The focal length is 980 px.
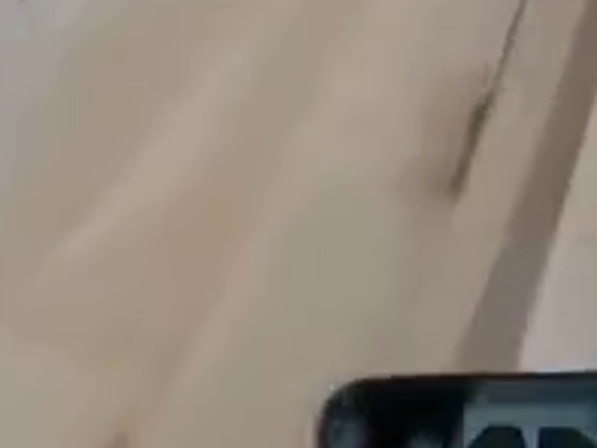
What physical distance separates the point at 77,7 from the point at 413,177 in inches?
2.94

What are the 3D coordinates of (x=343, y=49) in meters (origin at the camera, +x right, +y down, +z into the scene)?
(0.009, -0.033, 0.189)

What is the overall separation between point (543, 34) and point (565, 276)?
0.194 ft

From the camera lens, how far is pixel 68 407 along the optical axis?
0.14 m

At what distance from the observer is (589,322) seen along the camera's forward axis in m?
0.15

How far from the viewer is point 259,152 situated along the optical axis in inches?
6.81

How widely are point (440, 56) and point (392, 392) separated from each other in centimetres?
7.6

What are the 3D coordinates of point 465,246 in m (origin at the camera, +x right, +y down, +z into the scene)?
(0.027, 0.004, 0.158)

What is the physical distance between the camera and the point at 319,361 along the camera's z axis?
145 millimetres

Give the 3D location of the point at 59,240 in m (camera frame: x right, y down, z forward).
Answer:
(-0.037, 0.003, 0.161)

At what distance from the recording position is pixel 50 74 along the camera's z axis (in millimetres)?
186

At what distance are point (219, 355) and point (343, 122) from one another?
52mm

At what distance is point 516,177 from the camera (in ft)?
0.55

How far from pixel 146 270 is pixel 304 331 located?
2.7 centimetres

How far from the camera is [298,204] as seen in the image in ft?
0.54

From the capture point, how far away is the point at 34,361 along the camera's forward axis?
0.482ft

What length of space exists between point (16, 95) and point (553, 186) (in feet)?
0.31

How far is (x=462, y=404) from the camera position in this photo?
13.3cm
